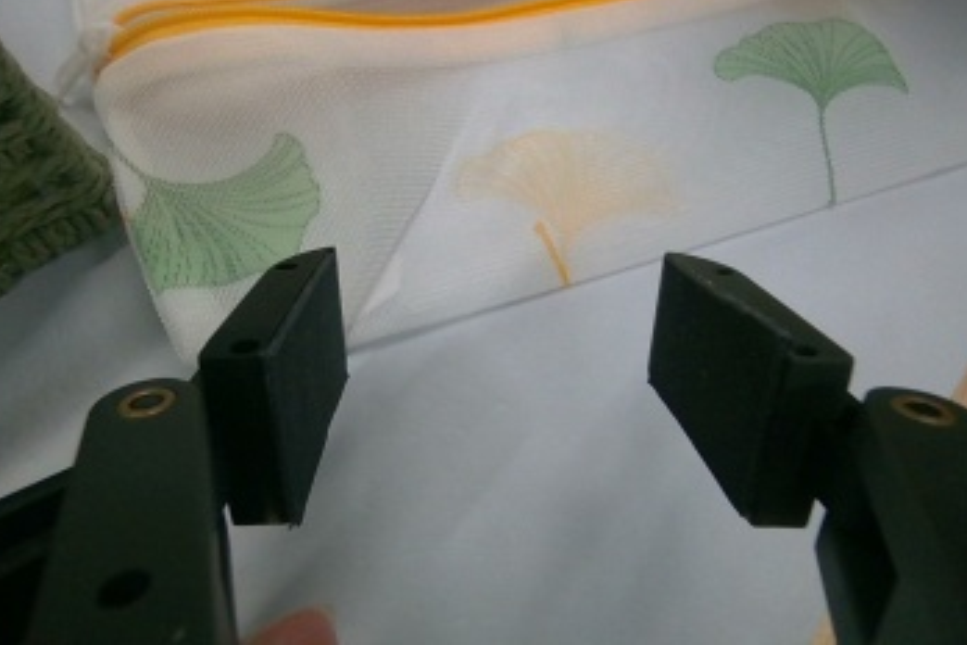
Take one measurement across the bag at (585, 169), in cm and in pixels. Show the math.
Physical span ≈ 21.2 cm
Edge pixels: (118, 169), (937, 169)
Span in pixels = 937 - 118 = 819 px
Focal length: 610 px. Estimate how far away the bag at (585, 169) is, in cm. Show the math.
Depth = focal length · physical span / span in pixels = 610 · 21.2 / 819 = 15.8 cm
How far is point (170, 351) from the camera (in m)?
0.124
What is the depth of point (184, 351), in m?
0.101
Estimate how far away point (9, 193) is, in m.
0.111
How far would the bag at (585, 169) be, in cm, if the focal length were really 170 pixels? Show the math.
Depth = focal length · physical span / span in pixels = 170 · 21.2 / 819 = 4.4 cm
